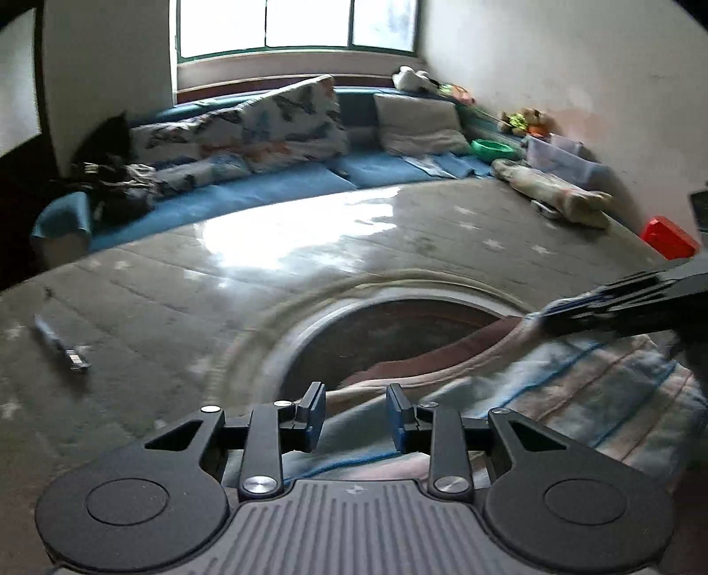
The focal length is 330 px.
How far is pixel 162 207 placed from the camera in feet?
3.782

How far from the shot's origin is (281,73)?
6.419 feet

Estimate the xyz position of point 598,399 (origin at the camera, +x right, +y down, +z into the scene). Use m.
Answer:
(0.174, 0.064, 0.185)

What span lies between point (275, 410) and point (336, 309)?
17.9 cm

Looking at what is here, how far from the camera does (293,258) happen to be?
0.328 meters

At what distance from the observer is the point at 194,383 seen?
210 mm

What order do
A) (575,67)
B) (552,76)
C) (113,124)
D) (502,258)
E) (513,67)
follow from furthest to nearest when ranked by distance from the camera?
(513,67), (552,76), (575,67), (113,124), (502,258)

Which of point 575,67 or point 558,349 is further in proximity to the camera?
point 575,67

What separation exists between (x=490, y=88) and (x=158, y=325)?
2607 mm

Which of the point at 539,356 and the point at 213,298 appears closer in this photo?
the point at 539,356

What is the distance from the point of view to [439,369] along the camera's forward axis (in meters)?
0.210

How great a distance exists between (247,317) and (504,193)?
1.611ft

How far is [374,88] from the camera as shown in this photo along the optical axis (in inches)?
73.33

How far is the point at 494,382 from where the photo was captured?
20.0 centimetres

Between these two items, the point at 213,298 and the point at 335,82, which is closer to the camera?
the point at 213,298

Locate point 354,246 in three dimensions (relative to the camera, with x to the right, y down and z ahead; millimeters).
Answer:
(-3, -68, 349)

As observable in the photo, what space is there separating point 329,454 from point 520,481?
5.00 inches

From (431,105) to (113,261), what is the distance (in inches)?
82.47

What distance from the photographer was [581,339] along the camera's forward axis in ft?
0.733

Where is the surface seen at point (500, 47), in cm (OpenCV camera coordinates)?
(102.4, -188.2, 161.3)

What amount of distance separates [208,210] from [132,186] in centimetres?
37.1

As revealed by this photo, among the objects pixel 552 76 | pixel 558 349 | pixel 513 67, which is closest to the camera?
pixel 558 349

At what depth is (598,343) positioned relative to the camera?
0.704ft
